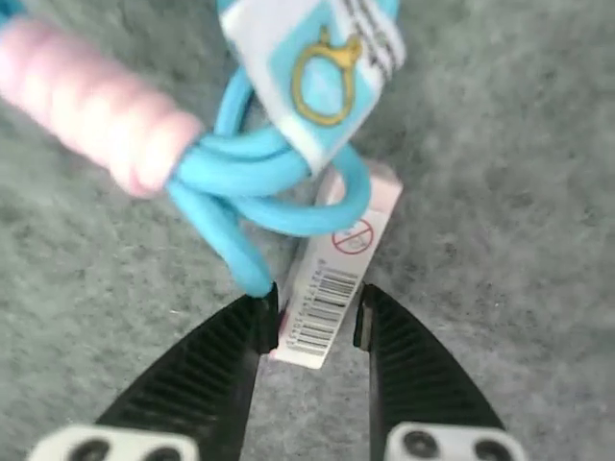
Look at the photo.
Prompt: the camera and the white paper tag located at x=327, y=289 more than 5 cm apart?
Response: Yes

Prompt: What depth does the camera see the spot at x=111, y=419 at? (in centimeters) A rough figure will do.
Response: 8

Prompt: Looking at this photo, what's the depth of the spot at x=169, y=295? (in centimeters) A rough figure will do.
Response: 13

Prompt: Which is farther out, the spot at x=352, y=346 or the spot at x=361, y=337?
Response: spot at x=352, y=346

